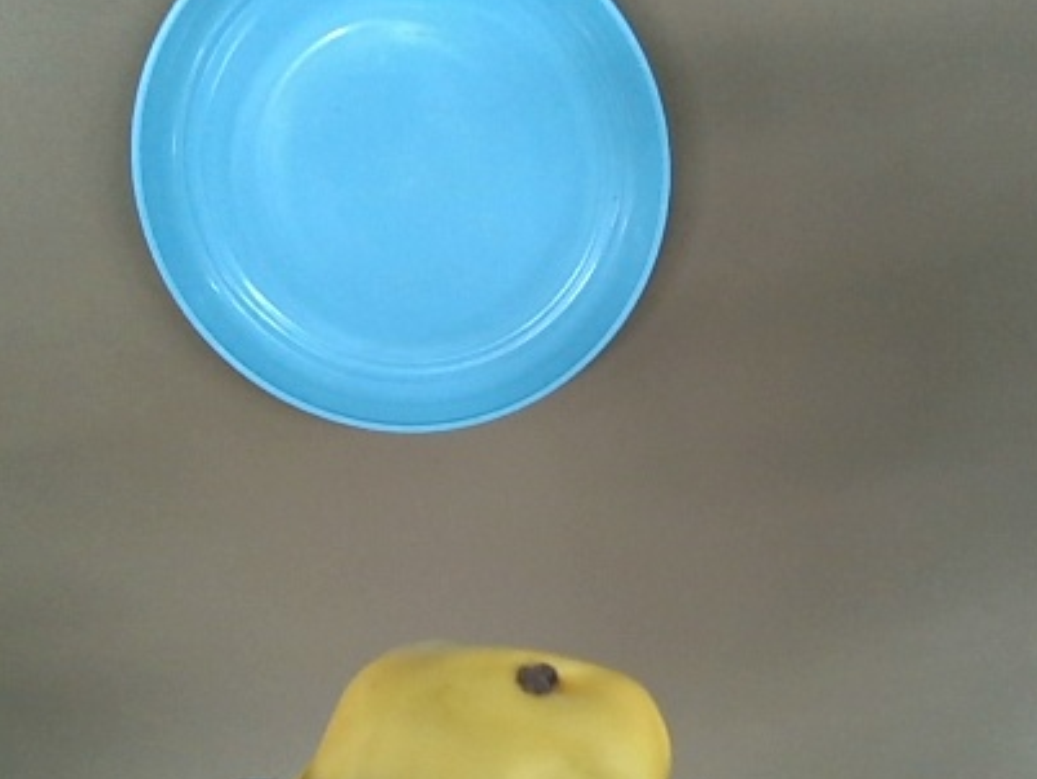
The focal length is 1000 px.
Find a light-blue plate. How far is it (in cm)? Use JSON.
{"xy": [406, 153], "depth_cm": 38.2}
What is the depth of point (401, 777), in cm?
14.5
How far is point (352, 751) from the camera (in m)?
0.150
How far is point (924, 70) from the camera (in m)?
0.390
